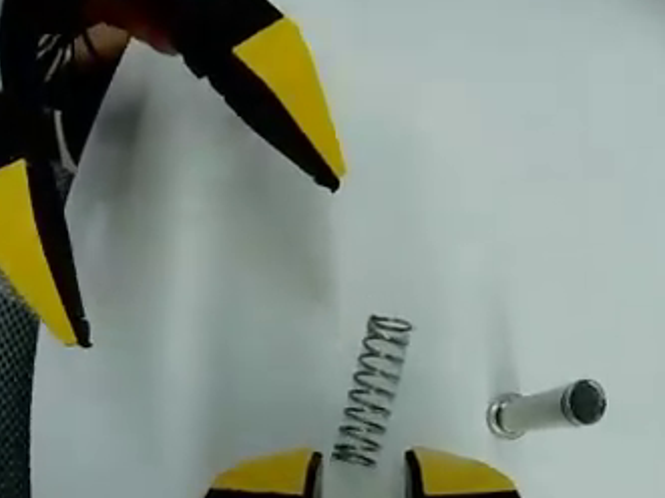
Q1. Guess how far the surface at (x=545, y=219) is from the lens.
A1. It's roughly 16.9 cm from the lens.

Q2. Along the viewing direction, how far away is the surface at (x=109, y=414)?
A2. The depth is 14.3 cm.

Q3. Measure the surface at (x=288, y=41) to the surface at (x=109, y=414), straight line.
A3. They're about 14.7 cm apart.

Q4. What's the depth to the surface at (x=445, y=119)?
A4. The surface at (x=445, y=119) sits about 19.5 cm away.

